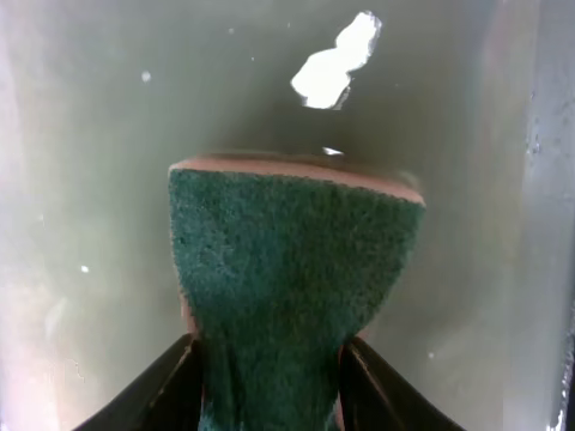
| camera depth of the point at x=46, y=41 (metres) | 0.096 |
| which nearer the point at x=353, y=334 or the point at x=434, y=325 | point at x=353, y=334 |
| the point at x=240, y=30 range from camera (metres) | 0.095 |
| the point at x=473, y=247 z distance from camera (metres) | 0.104 |
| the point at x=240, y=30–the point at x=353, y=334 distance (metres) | 0.076 |
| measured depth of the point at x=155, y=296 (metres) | 0.109 |
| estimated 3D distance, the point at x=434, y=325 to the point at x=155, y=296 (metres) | 0.078 |
